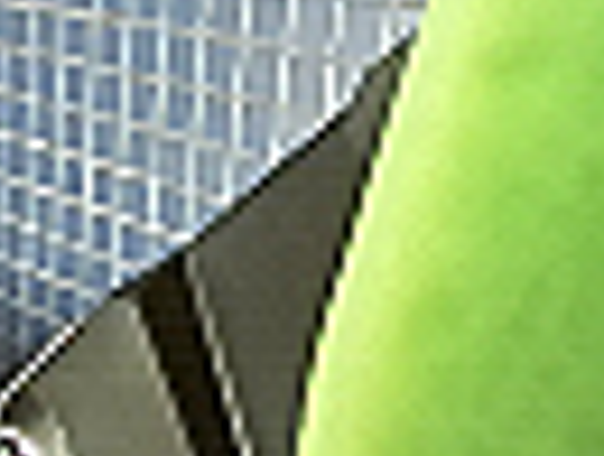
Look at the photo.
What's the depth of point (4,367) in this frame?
Maybe 109.8 centimeters.

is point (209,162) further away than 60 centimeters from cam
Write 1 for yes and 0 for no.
1

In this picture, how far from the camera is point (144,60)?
It's roughly 85.8 centimeters from the lens.

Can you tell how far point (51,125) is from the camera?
Its depth is about 96.4 centimeters.

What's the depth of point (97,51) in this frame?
Its depth is about 89.9 centimeters.

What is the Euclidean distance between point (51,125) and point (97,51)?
It comes to 11.9 centimeters.

